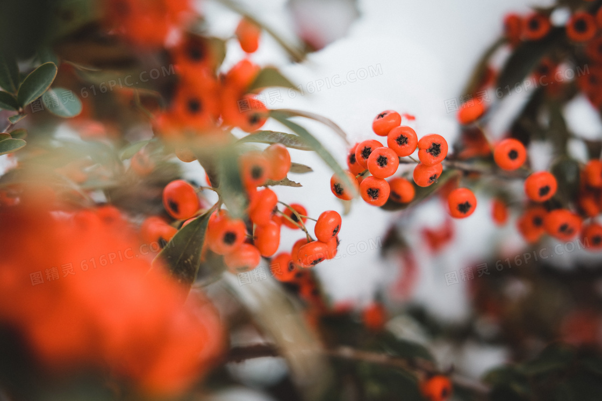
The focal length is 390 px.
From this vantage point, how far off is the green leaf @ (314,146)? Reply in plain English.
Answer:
Judging by eye, the green leaf @ (314,146) is 6.5cm from the camera.
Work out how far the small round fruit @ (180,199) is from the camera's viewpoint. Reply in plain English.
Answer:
Measured from the camera, the small round fruit @ (180,199) is 7.8cm away.
